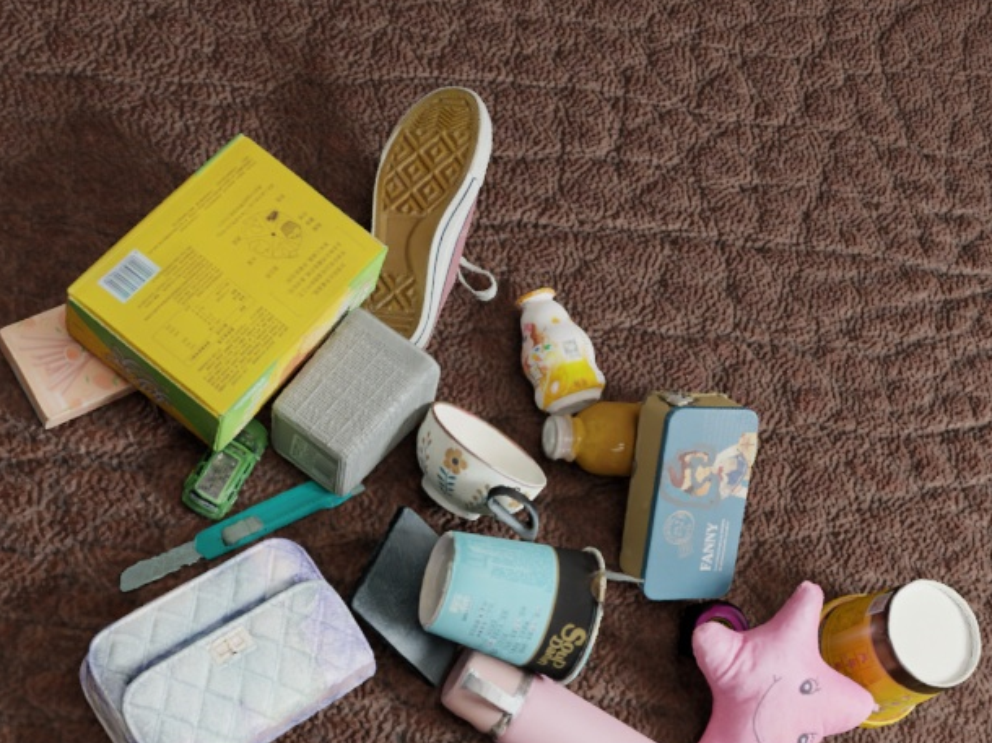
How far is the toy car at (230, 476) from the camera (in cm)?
118.3
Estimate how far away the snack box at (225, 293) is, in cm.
117.4
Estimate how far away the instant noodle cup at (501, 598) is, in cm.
114.7
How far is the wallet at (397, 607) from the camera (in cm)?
117.9
